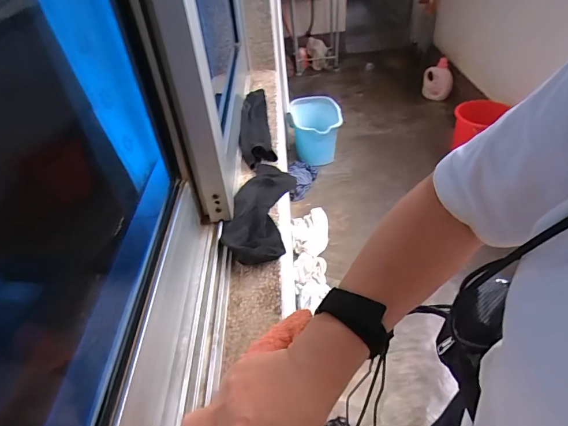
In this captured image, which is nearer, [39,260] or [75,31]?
[75,31]

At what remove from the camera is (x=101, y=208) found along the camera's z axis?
2.064m

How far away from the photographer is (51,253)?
2069 mm

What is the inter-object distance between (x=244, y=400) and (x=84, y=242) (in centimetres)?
215.0

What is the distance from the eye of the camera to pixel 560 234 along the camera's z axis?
232mm

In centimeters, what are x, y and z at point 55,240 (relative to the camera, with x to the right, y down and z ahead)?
(-130.9, 15.7, 207.4)

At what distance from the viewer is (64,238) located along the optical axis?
6.804 feet

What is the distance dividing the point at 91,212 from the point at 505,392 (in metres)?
2.177

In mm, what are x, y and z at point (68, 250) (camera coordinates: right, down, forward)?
(-1250, 216, 2108)

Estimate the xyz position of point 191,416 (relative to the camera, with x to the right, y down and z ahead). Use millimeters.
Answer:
(-76, 166, 303)

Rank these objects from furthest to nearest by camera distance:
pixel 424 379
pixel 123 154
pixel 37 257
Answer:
1. pixel 37 257
2. pixel 424 379
3. pixel 123 154

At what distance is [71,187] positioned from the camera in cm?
194.0

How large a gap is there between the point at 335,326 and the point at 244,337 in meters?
0.144

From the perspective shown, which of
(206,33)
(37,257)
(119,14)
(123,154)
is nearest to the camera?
(119,14)

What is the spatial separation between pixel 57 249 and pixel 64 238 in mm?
79

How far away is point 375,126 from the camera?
2.683 meters

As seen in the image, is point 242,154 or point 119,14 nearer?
point 119,14

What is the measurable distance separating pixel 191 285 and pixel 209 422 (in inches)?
7.76

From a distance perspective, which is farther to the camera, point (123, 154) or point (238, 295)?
point (123, 154)

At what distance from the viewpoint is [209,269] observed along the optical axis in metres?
0.484

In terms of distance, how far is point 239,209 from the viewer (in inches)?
21.98

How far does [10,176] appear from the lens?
180.9cm

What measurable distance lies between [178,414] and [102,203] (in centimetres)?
193.5
